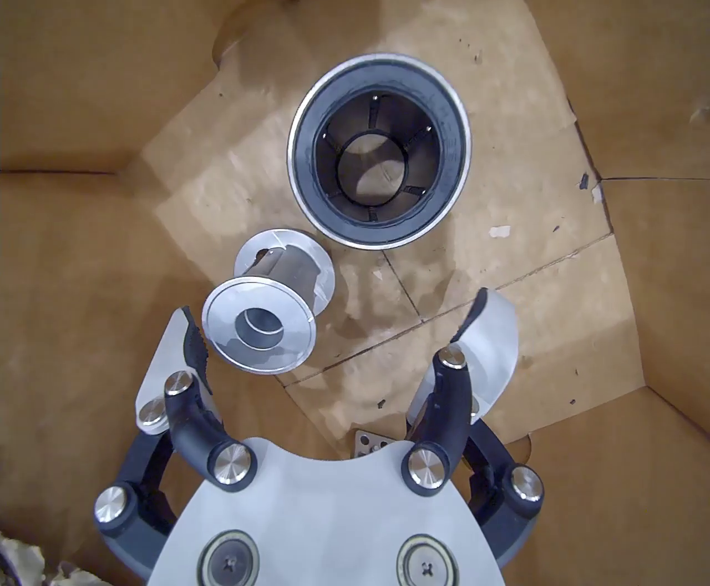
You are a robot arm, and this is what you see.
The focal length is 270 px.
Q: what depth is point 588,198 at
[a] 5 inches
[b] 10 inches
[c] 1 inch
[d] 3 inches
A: a
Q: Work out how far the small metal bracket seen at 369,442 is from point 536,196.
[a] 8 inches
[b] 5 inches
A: a
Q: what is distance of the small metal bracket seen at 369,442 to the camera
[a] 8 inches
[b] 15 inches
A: a
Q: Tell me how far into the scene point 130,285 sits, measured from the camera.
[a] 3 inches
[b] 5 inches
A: b
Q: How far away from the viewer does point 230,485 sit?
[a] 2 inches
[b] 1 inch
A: a
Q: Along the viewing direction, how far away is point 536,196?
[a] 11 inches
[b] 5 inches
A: b
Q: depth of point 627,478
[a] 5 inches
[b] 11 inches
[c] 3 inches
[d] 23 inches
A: a
